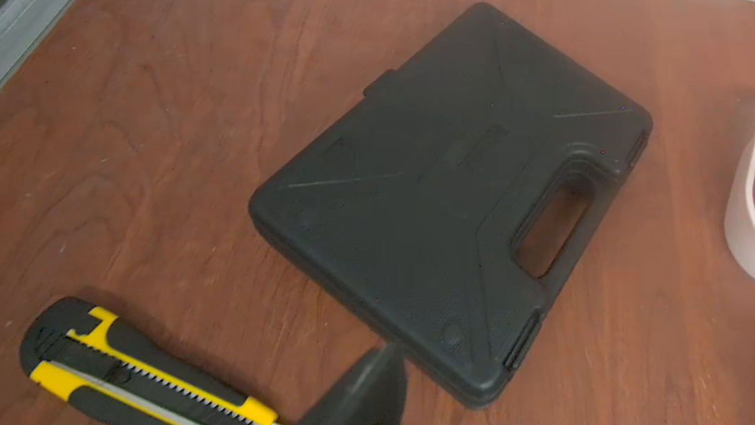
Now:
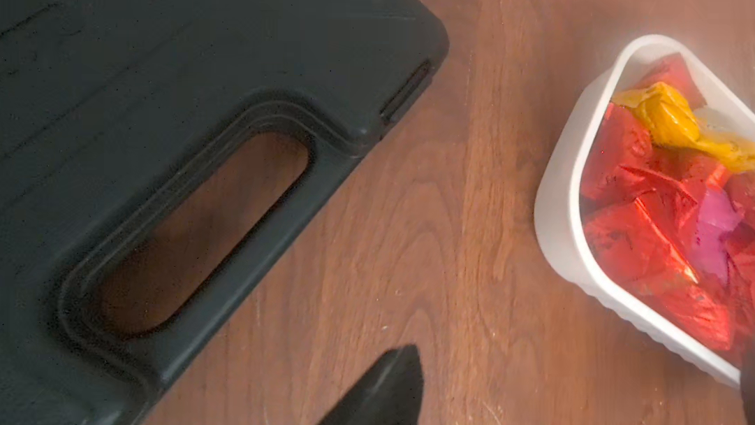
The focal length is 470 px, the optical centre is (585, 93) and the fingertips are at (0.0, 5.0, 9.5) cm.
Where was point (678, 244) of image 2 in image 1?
out of view
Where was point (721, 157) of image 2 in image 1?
out of view
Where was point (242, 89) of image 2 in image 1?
[564, 153]
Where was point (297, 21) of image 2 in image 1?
[580, 119]
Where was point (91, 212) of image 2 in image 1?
[520, 209]
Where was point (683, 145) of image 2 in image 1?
out of view
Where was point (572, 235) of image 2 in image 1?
out of view
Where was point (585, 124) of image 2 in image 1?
[748, 164]
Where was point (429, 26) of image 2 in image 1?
[641, 113]
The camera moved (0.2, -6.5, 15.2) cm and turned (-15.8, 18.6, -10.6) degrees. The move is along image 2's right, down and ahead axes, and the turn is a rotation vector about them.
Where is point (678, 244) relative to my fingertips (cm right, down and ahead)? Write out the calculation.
Same point in image 1: out of view, so can't triangulate
Depth by eye ~ 25.3 cm
Right of the camera ~ 5.0 cm
Down from the camera ~ 7.6 cm
Offset = (right, down, depth) - fingertips = (5.0, 7.6, 25.3) - (0.0, 5.0, 9.5) = (5.0, 2.6, 15.8) cm
If I closed now, would that point be between the fingertips? no
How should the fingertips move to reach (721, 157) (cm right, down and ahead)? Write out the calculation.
Same point in image 1: out of view, so can't triangulate
Depth by eye ~ 29.2 cm
Right of the camera ~ 8.5 cm
Down from the camera ~ 3.7 cm
Offset = (right, down, depth) - fingertips = (8.5, 3.7, 29.2) - (0.0, 5.0, 9.5) = (8.5, -1.3, 19.7) cm
If I closed now, would that point be between the fingertips? no
